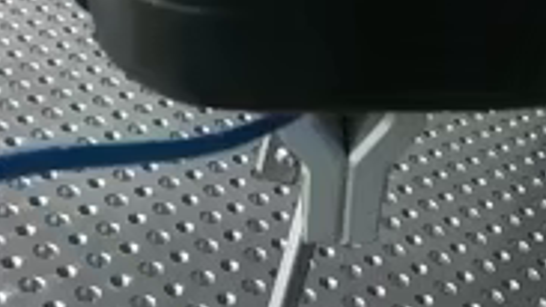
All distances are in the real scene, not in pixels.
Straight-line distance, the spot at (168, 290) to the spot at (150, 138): 4.1 inches.
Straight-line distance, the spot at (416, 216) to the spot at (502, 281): 2.0 inches.
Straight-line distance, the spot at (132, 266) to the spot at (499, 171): 8.3 inches.
